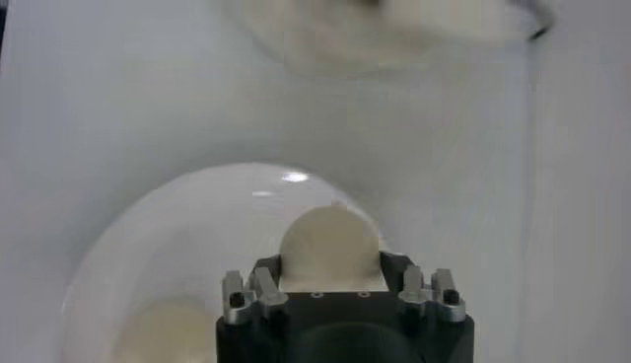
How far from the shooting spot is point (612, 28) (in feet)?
1.668

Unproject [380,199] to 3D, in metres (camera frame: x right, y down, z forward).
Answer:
(0.071, 0.014, 0.373)

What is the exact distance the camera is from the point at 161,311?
0.294 metres

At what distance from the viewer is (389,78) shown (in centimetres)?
38.3

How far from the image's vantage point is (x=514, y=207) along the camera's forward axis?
1.429 feet

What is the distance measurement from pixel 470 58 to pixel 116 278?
1.540 feet

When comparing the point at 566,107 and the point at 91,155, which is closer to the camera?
the point at 91,155

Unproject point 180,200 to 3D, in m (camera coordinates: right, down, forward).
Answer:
(-0.123, 0.012, 0.291)

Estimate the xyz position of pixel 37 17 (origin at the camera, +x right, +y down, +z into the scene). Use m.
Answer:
(-0.241, -0.146, 0.278)

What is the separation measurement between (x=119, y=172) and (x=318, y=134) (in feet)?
0.641

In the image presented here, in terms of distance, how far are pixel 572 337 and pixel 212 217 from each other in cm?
52.5

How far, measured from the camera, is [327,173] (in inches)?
13.96

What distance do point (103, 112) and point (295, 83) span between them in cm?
18.4

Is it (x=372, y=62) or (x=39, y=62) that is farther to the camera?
(x=372, y=62)

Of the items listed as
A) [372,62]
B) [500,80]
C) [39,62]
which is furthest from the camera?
[500,80]

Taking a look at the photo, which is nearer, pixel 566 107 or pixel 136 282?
pixel 136 282

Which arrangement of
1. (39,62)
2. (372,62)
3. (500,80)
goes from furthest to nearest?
(500,80)
(372,62)
(39,62)

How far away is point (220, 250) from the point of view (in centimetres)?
31.2

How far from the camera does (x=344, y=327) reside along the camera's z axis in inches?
5.44

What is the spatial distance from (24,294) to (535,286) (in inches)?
22.60

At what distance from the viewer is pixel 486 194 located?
42.1cm

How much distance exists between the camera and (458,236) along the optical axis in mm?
406

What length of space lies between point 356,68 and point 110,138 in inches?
10.25
